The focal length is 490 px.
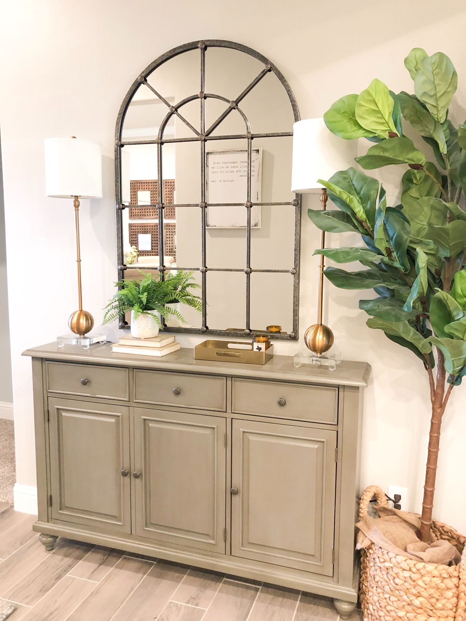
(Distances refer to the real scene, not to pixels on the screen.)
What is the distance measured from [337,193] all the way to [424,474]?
1.23 meters

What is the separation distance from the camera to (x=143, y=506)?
2.12 m

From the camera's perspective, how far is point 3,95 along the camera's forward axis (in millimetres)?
2535

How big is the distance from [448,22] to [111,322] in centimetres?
192

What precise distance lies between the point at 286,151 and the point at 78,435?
5.06 ft

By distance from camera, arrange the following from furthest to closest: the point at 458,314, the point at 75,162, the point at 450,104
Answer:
the point at 75,162 → the point at 450,104 → the point at 458,314

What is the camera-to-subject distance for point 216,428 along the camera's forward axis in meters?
1.98

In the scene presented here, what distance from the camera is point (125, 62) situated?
2303 millimetres

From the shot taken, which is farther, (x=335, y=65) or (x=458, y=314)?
(x=335, y=65)

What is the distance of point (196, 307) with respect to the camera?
220cm

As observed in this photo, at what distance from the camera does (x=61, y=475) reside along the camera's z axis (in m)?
2.27

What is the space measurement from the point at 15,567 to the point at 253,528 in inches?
43.4

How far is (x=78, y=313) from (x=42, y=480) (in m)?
0.79

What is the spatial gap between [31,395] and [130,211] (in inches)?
44.8

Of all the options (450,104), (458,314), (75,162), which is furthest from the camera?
(75,162)

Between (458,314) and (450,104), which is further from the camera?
(450,104)

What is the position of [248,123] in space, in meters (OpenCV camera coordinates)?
(0.07, -0.81, 2.13)

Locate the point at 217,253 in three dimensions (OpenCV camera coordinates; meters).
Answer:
(-0.07, -0.26, 2.23)

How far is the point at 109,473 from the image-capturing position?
2.17 metres

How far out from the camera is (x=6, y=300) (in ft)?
12.8

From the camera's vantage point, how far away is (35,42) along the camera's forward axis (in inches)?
96.0

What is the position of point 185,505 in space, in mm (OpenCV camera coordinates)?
(-195, 808, 2051)
